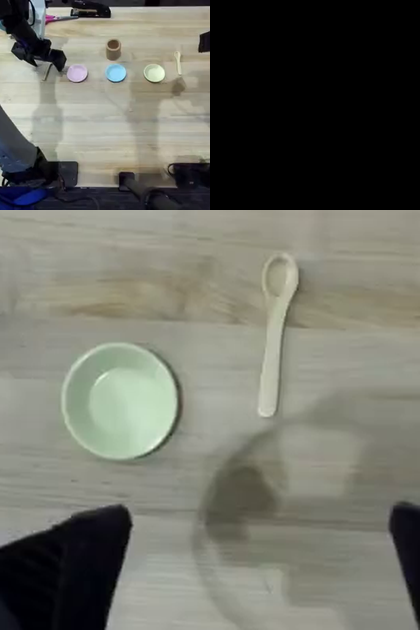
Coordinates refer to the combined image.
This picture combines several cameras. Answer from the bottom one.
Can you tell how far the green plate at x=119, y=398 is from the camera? About 39.8 centimeters from the camera.
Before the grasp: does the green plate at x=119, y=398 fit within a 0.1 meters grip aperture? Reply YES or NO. YES.
